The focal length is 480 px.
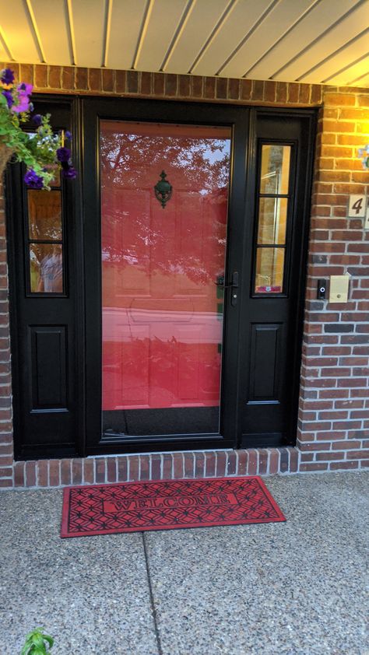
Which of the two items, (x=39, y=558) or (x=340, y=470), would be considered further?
(x=340, y=470)

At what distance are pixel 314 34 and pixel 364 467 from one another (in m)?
2.68

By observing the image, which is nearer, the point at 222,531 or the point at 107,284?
the point at 222,531

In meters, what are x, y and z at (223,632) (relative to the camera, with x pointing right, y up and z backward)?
(0.16, -1.23, -1.94)

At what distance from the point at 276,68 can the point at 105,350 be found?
198 cm

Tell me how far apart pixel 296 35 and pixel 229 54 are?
38 cm

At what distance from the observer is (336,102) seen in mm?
2971

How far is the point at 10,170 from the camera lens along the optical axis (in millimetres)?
2787

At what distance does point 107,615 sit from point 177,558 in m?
0.47

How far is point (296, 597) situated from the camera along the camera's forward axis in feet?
6.98

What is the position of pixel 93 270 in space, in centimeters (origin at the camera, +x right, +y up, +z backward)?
(-57, 35, -298)

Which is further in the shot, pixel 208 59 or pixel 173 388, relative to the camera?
pixel 173 388

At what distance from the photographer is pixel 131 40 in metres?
2.39

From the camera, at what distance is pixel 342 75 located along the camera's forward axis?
2.78 m

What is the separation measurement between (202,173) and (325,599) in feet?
8.04

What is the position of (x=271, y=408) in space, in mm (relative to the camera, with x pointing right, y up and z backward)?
(605, -567, -3348)

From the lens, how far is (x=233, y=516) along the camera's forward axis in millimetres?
2729

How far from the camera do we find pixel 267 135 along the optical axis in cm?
305

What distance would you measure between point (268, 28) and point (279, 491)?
2.57m

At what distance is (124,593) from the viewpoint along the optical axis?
2129 millimetres

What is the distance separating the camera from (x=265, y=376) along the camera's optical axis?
10.9 ft
